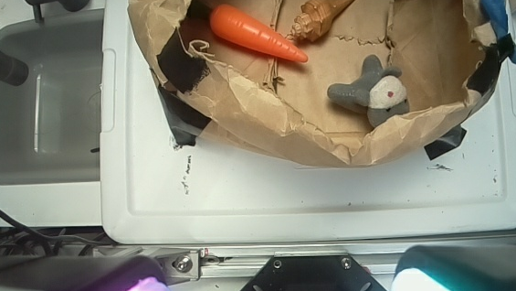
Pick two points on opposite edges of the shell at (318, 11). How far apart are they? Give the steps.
Actual size ≈ 2.8 cm
Endpoints: (307, 1), (332, 22)
Size in pixels = √((332 − 307)² + (22 − 1)²) = 33 px
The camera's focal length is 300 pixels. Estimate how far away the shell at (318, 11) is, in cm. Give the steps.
Distance from the camera = focal length × actual size ÷ size in pixels = 300 × 2.8 ÷ 33 = 25.5 cm
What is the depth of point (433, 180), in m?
0.274
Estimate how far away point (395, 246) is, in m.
0.271
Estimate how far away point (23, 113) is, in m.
0.334
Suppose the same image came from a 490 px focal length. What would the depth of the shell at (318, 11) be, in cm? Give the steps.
Distance from the camera = focal length × actual size ÷ size in pixels = 490 × 2.8 ÷ 33 = 41.6 cm
